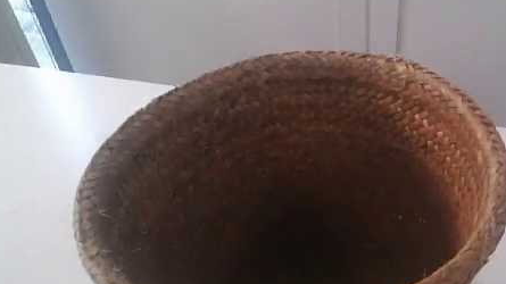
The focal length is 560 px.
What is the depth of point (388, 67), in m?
0.415
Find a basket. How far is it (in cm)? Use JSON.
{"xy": [339, 180], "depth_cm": 49.4}
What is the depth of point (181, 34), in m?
1.416
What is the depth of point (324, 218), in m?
0.528
